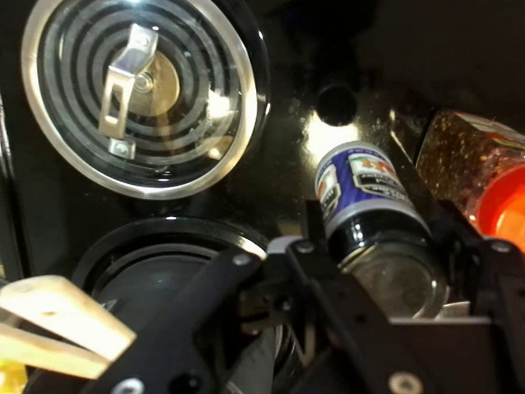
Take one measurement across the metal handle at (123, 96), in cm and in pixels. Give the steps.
True span ≈ 9.9 cm
Edge pixels: (112, 153), (138, 25)
Span in pixels = √((138 - 112)² + (153 - 25)²) = 131 px
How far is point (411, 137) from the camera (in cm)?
34.8
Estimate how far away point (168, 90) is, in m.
0.323
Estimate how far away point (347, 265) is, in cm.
14.7
